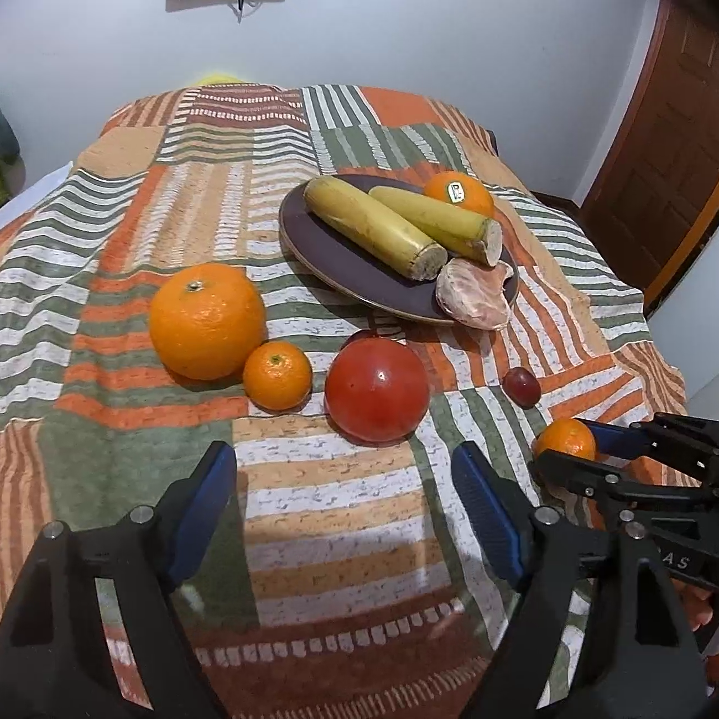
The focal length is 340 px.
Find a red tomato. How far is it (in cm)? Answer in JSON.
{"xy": [375, 383], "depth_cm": 14.3}
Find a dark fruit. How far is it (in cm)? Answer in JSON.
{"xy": [520, 385], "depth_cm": 19.1}
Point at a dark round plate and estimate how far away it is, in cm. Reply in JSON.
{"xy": [335, 260], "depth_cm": 22.8}
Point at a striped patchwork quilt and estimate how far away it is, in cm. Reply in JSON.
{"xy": [344, 590], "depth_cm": 11.6}
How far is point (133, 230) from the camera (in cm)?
21.9
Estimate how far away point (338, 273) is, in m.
0.21
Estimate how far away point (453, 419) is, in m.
0.17
